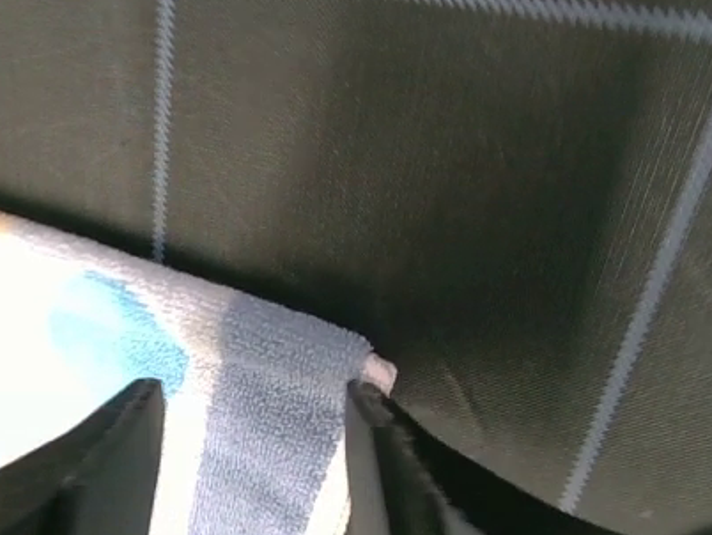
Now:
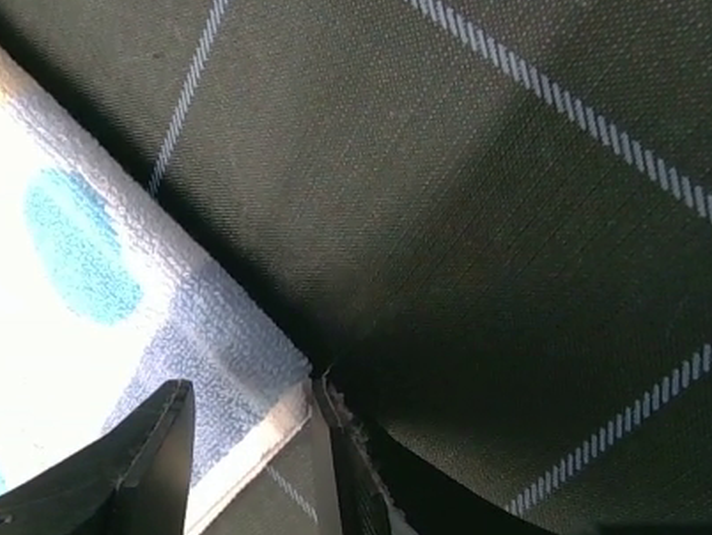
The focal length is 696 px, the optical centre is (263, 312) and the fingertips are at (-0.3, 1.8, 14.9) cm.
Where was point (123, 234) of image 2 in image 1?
[152, 302]
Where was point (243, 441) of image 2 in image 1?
[337, 452]
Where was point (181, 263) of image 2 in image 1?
[214, 302]
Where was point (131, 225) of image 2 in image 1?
[156, 290]
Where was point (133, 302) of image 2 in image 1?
[181, 370]
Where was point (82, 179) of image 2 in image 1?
[96, 273]
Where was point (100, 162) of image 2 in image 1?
[105, 253]
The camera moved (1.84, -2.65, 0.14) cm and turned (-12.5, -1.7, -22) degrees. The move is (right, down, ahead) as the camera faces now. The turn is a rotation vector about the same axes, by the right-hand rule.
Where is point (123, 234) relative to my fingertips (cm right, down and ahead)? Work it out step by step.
Match in image 1: (152, 302)
Lens distortion: small
Corrected for the turn = (152, 302) rotated by (12.5, 1.7, 22) degrees = (211, 113)
Disparity in y = 113 - 234 = -121 px
Pixels from centre = 113 - 312 = -199 px
Depth = (focal length × move down - pixels from centre × move ahead) / disparity = (696 × (-2.65) - (-199) × 0.14) / (-121) = (-1844.4 - (-27.86)) / (-121) = -1816.54 / (-121) = 15.0 cm
Right of the camera = (x - centre x) × depth / focal length = (123 - 263) × 15.0 / 696 = -3.0 cm
Down from the camera = (y - centre y) × depth / focal length = (234 - 312) × 15.0 / 696 = -1.7 cm
From the fingertips = (right, down, depth) - fingertips = (-3.0, -1.7, 15.0) - (-0.3, 1.8, 14.9) = (-2.7, -3.5, 0.1) cm
Between the fingers? no
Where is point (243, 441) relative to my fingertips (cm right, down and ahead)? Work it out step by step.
Match in image 1: (337, 452)
Lens distortion: small
Corrected for the turn = (337, 452) rotated by (12.5, 1.7, 22) degrees = (327, 323)
Disparity in y = 323 - 441 = -118 px
Pixels from centre = 323 - 312 = 11 px
Depth = (focal length × move down - pixels from centre × move ahead) / disparity = (696 × (-2.65) - 11 × 0.14) / (-118) = (-1844.4 - 1.54) / (-118) = -1845.94 / (-118) = 15.6 cm
Right of the camera = (x - centre x) × depth / focal length = (243 - 263) × 15.6 / 696 = -0.4 cm
Down from the camera = (y - centre y) × depth / focal length = (441 - 312) × 15.6 / 696 = 2.9 cm
From the fingertips = (right, down, depth) - fingertips = (-0.4, 2.9, 15.6) - (-0.3, 1.8, 14.9) = (-0.1, 1.1, 0.7) cm
Between the fingers? maybe
